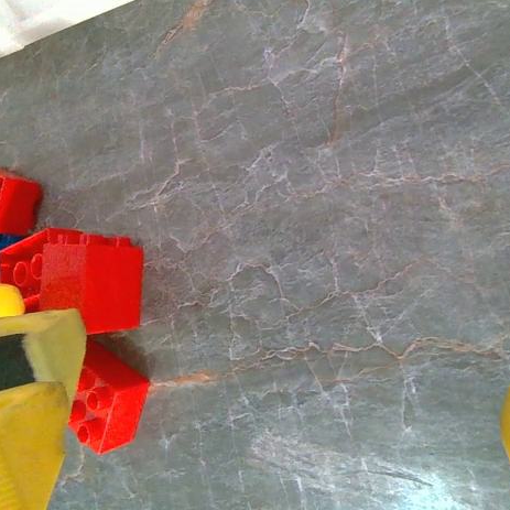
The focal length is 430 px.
### Were the red block at pixel (111,393) exchanged with an item placed at the very middle of the picture, in which direction, left or right, would the red block at pixel (111,393) be carried?
right

### Splitting the photo down the middle, which half would be safe to throw away if the red block at pixel (111,393) is needed, left or right?
right

